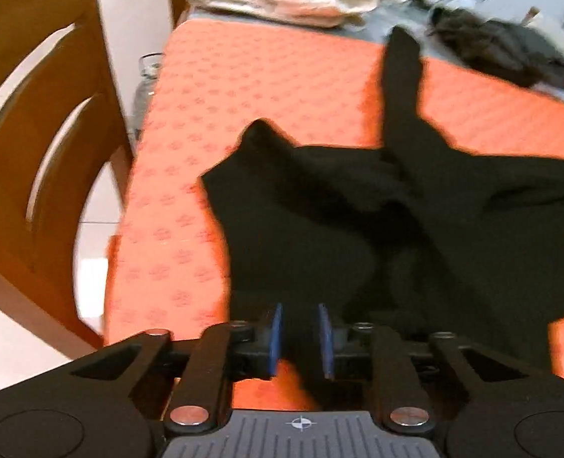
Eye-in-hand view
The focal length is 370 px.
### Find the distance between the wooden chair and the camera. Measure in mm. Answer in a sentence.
The wooden chair sits 318 millimetres from the camera.

